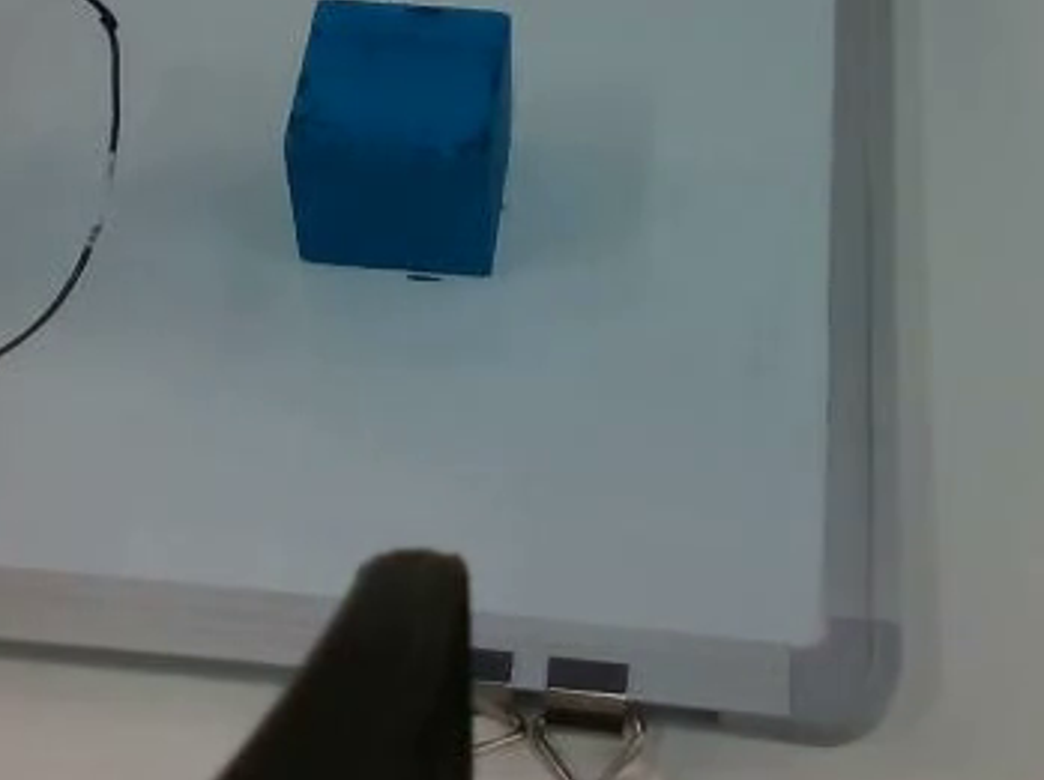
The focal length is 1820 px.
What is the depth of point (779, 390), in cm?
44.3
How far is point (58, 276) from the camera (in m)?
0.47
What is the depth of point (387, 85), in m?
0.44
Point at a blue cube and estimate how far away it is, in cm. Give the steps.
Pixel: (402, 109)
Endpoints: (388, 268), (407, 8)
Apparent size = √((407 - 388)² + (268 - 8)²) = 261 px
Actual size ≈ 6.6 cm
Depth = focal length × actual size / apparent size = 1820 × 6.6 / 261 = 46.0 cm
